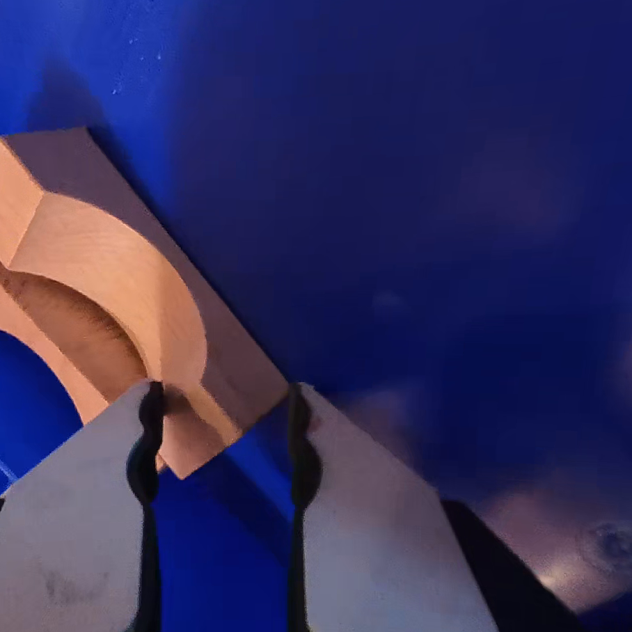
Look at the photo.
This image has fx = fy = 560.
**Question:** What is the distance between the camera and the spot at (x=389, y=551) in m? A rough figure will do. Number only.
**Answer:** 0.08

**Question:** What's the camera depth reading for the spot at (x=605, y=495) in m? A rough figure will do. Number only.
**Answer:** 0.13

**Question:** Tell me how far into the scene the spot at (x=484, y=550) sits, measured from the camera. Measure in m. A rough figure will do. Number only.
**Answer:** 0.08

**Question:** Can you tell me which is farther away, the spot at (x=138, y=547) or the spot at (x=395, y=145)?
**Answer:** spot at (x=395, y=145)

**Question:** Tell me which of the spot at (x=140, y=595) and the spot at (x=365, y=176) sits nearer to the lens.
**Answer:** spot at (x=140, y=595)

